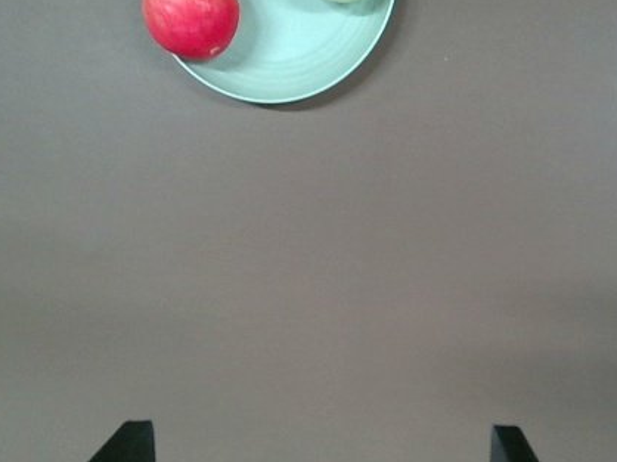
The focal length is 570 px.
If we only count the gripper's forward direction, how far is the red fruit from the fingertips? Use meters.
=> 0.317 m
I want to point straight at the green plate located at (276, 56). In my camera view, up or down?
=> up
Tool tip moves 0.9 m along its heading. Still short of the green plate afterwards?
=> no
